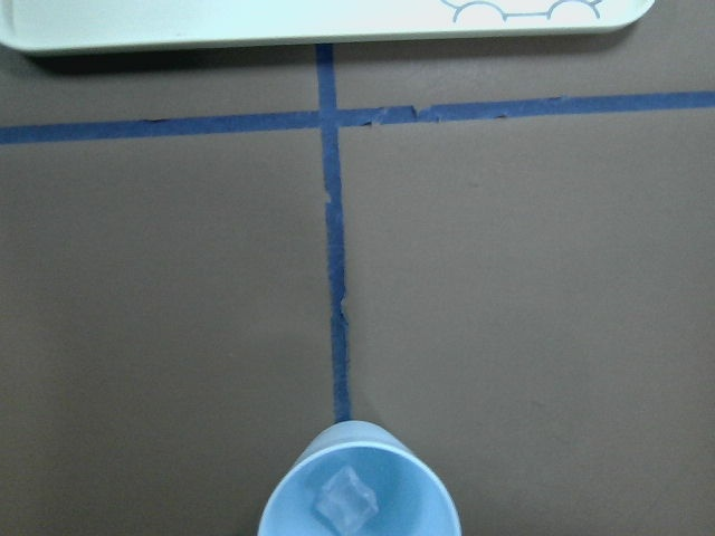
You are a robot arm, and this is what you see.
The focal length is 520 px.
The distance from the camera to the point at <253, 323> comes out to 28.0 cm.
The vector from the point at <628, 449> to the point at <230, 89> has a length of 29.6 cm.
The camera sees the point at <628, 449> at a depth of 28.3 cm.
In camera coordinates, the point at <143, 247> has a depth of 28.1 cm.
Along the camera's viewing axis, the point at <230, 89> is 28.7 cm out.
